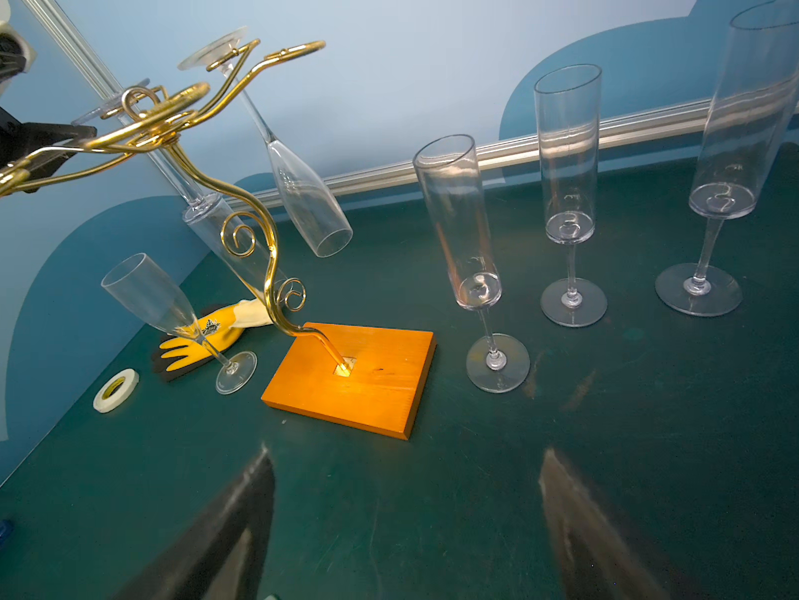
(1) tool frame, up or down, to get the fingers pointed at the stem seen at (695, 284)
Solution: down
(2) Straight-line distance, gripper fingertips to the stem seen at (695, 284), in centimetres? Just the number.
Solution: 41.8
